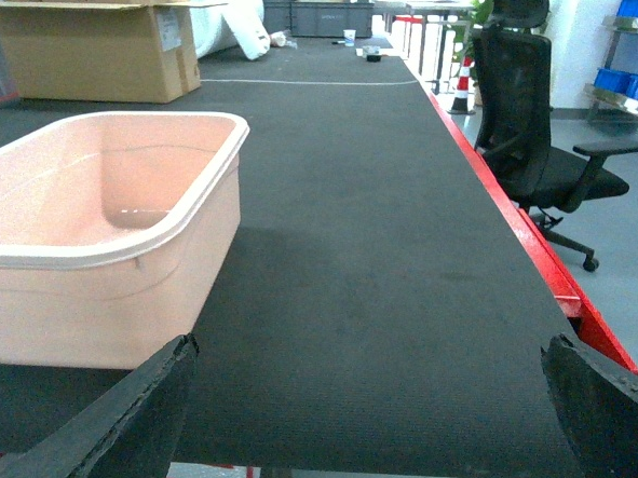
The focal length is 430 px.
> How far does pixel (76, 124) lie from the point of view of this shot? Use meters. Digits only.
0.537
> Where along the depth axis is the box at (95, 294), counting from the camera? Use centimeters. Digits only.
30.7
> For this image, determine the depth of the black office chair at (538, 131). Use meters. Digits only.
1.525
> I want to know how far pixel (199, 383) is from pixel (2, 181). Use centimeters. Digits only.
28.4
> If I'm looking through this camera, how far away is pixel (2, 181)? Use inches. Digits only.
17.2
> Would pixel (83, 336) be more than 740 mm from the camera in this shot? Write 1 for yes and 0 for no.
0
